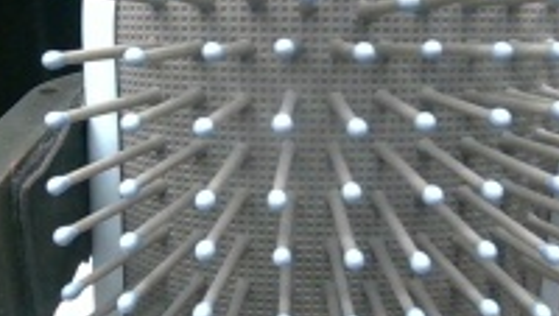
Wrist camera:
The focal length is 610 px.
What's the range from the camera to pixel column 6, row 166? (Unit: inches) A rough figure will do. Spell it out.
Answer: three inches
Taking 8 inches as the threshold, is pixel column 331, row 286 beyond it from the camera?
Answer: no
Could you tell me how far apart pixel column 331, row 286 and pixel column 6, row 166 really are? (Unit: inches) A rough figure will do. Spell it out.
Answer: two inches
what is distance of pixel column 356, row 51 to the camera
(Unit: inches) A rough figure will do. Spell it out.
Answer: three inches
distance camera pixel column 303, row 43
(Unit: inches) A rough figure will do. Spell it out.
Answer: three inches
